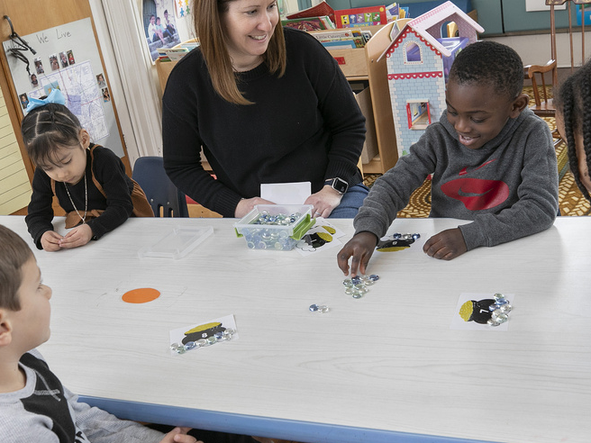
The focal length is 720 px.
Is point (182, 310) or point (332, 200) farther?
point (332, 200)

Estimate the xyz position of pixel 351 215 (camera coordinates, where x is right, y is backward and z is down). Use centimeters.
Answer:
(16, -198, -2)

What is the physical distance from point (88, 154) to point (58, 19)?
1.97 meters

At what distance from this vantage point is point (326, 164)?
2176 millimetres

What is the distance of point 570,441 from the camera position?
0.89 m

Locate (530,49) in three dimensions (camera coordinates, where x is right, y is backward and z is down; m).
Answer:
(1.67, -5.07, -1.22)

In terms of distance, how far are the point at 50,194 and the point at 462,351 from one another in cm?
142

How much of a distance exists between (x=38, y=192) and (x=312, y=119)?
2.70 ft

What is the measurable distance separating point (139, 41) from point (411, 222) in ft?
9.71

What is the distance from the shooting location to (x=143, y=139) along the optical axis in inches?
170

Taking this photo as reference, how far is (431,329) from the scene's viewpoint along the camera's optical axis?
1.19 metres

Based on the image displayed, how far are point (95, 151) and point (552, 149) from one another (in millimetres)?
1304

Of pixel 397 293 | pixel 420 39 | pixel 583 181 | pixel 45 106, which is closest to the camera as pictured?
pixel 583 181

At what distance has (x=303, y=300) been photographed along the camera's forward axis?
1.37 metres

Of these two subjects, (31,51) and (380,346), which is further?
(31,51)

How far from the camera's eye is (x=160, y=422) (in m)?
1.14

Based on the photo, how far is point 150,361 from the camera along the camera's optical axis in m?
1.26

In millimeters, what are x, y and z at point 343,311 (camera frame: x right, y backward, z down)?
(88, -1300, 164)

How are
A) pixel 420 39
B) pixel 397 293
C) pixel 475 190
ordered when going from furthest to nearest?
pixel 420 39
pixel 475 190
pixel 397 293

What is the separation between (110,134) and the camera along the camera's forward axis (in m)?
4.19

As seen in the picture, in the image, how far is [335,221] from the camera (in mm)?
1737

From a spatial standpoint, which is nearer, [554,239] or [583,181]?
[583,181]

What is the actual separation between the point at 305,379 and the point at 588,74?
0.62 m
